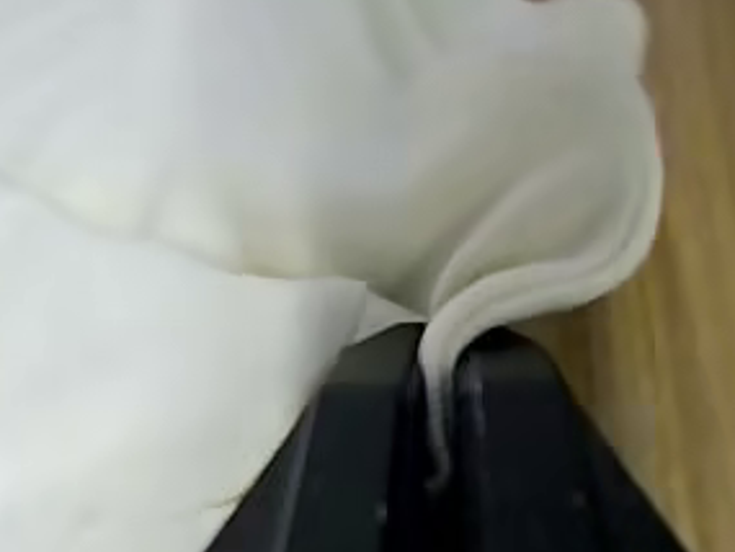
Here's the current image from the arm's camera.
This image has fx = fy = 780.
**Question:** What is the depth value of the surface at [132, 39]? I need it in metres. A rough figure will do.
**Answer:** 0.17 m

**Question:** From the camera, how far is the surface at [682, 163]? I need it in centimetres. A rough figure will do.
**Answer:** 12 cm

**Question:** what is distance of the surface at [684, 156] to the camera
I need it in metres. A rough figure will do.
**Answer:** 0.12 m

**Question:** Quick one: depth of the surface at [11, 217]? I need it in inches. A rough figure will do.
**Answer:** 6 in

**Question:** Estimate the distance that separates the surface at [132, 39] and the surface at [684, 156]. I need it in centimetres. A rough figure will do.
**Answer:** 12 cm

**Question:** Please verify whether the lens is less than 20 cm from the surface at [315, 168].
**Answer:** yes

